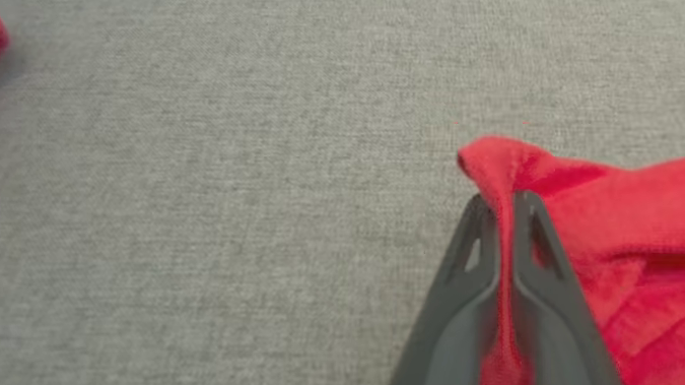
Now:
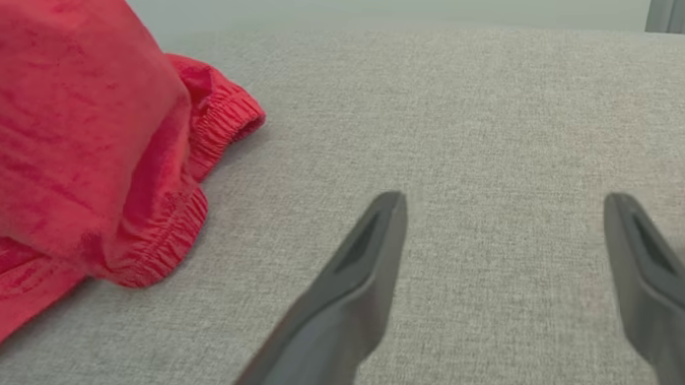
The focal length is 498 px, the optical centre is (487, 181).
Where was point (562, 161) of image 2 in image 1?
[527, 96]
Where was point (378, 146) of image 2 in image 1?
[213, 78]
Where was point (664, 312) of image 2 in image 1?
on the gripper
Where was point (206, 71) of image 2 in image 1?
out of view
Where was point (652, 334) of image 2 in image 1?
on the gripper
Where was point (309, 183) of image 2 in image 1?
[84, 157]
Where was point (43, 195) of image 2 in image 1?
out of view
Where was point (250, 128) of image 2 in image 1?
out of view
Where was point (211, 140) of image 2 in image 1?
out of view
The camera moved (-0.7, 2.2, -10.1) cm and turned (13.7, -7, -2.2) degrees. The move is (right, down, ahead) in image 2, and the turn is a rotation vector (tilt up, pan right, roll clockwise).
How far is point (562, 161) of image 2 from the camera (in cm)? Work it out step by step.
In image 1: (527, 96)
Lens distortion: small
With the camera's turn undone = (527, 96) rotated by (-13.7, 7, 2.2) degrees = (590, 218)
Shift in y = 218 - 161 = 57 px
Pixels from centre = 218 - 181 = 37 px
Depth = (focal length × move down - pixels from centre × move ahead) / shift = (498 × 2.2 - 37 × (-10.1)) / 57 = (1095.6 - (-373.7)) / 57 = 1469.3 / 57 = 25.8 cm
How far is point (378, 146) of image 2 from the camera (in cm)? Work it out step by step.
In image 1: (213, 78)
Lens distortion: small
With the camera's turn undone = (213, 78) rotated by (-13.7, 7, 2.2) degrees = (294, 192)
Shift in x = 294 - 378 = -84 px
Pixels from centre = 294 - 487 = -193 px
Depth = (focal length × move right - pixels from centre × move ahead) / shift = (498 × (-0.7) - (-193) × (-10.1)) / (-84) = (-348.6 - 1949.3) / (-84) = -2297.9 / (-84) = 27.4 cm
